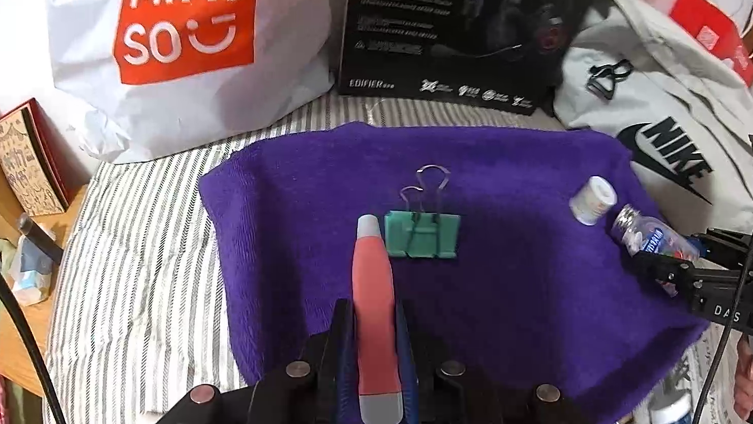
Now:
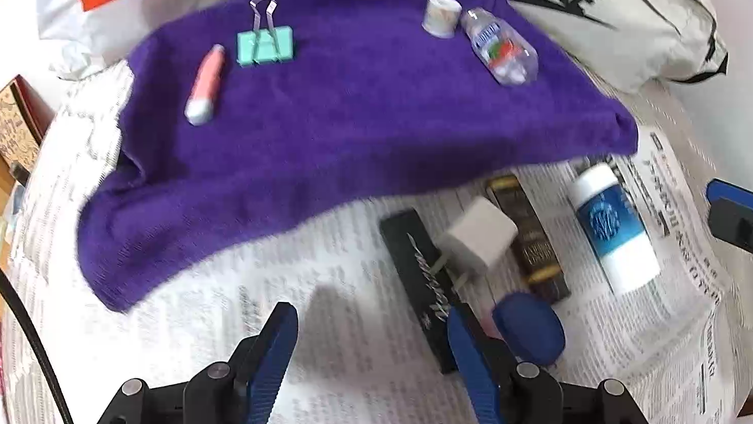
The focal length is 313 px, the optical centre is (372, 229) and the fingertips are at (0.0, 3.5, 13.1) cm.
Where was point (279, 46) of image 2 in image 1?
[441, 238]
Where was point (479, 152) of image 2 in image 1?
[623, 399]
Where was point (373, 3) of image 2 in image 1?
[517, 159]
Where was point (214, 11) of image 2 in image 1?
[336, 144]
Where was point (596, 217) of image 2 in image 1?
out of view
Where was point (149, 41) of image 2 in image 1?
[241, 175]
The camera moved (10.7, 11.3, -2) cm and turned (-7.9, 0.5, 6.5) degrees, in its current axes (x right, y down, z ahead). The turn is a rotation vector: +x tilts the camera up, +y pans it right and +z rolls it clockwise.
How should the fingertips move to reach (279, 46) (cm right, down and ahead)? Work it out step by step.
Same point in image 1: (441, 238)
Lens distortion: too large to triangulate
Estimated depth ≈ 19.7 cm
Right of the camera ≈ -6.9 cm
Down from the camera ≈ -13.6 cm
From the fingertips = (right, down, depth) - fingertips = (-6.9, -13.6, 19.7) - (0.0, 3.5, 13.1) = (-6.9, -17.1, 6.6) cm
Between the fingers? no
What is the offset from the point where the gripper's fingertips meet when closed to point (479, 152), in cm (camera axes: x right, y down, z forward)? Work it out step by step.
Same point in image 1: (623, 399)
Lens distortion: too large to triangulate
Estimated depth ≈ 15.2 cm
Right of the camera ≈ 5.5 cm
Down from the camera ≈ -4.0 cm
From the fingertips = (right, down, depth) - fingertips = (5.5, -4.0, 15.2) - (0.0, 3.5, 13.1) = (5.5, -7.5, 2.1) cm
Between the fingers? no
